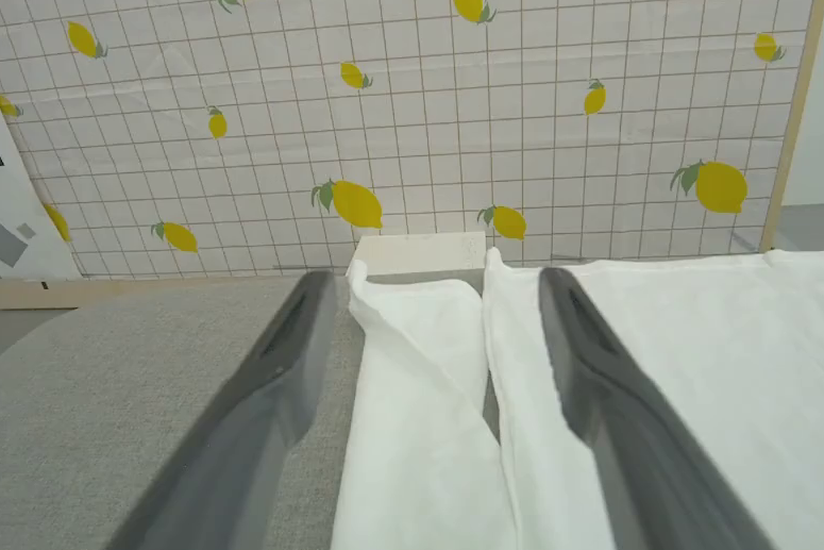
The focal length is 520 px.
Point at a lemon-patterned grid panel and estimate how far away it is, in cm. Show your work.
Location: (397, 87)
Endpoints: (14, 123), (802, 65)
Size in the image = √((802 − 14)² + (123 − 65)²) = 790 px
Real size ≈ 124.3 cm
Depth = focal length × real size ÷ size in the image = 520 × 124.3 ÷ 790 = 81.8 cm
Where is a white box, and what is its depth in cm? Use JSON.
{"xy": [420, 249], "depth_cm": 86.7}
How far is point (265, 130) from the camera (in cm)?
83.9
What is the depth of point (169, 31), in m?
0.774
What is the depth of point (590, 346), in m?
0.088
